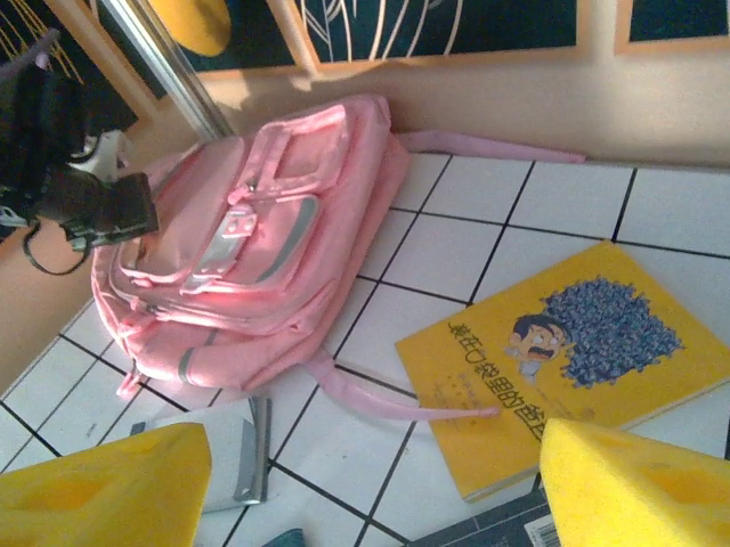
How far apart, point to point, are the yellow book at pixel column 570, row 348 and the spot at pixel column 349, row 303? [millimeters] Close to 213 mm.
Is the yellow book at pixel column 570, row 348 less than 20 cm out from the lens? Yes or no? no
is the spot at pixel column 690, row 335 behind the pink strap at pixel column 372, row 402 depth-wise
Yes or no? no
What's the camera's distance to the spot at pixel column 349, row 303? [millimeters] Its depth is about 464 mm.
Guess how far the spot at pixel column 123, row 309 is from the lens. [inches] Close to 19.1 in.
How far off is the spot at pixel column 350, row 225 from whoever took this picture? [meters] 0.445 m or so.
